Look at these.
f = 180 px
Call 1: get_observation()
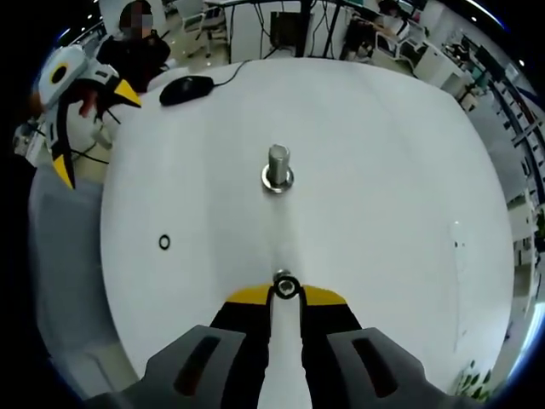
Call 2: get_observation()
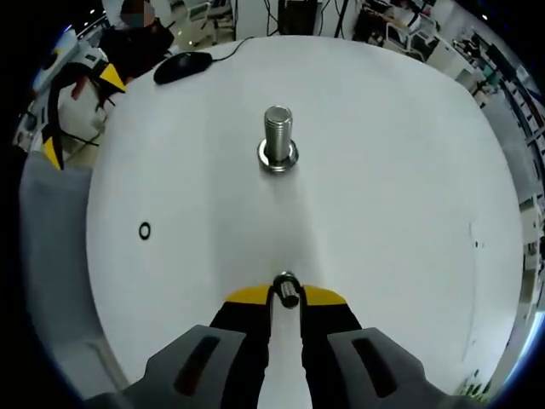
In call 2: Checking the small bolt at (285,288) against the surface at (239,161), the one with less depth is the small bolt at (285,288).
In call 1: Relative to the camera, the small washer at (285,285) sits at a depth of 4.9 inches.
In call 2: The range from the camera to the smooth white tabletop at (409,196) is 6.5 inches.
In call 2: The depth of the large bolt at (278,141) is 4.8 inches.
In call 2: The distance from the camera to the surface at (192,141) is 6.9 inches.
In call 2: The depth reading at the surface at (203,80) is 8.0 inches.
